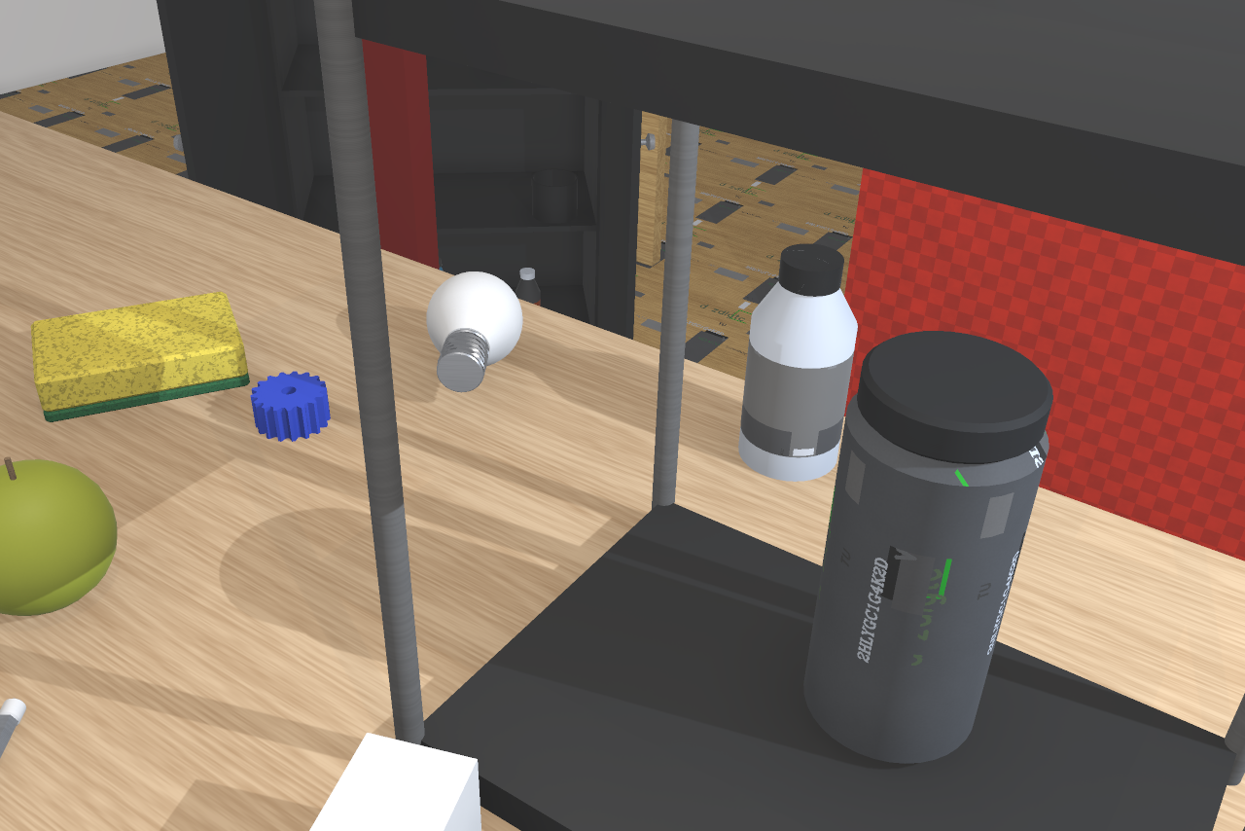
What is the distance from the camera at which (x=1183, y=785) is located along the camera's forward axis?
17.30 inches

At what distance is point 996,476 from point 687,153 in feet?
0.60

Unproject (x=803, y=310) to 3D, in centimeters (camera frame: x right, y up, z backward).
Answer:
(8.6, 4.9, -57.1)

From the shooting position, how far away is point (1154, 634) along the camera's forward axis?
1.736 ft

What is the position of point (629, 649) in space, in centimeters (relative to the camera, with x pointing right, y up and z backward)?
(0.3, -9.5, -48.9)

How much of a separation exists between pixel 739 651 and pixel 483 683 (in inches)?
4.08

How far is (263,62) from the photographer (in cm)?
207.5

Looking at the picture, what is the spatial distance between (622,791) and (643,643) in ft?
0.24

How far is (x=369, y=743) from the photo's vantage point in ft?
1.33

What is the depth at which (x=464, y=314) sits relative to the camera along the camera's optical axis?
0.66 m

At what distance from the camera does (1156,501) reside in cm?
201.4

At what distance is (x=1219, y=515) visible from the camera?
196.2 cm

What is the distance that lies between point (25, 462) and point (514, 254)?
7.193 ft

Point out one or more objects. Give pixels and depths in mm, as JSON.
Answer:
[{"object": "sponge", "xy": [136, 355], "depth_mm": 648}, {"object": "gear", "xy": [290, 406], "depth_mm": 625}]

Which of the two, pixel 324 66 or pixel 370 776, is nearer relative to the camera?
pixel 324 66

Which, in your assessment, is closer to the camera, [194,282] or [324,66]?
[324,66]

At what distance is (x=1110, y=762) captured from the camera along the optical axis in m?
0.45

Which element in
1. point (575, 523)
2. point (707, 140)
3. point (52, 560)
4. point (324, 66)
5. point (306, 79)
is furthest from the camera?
point (707, 140)
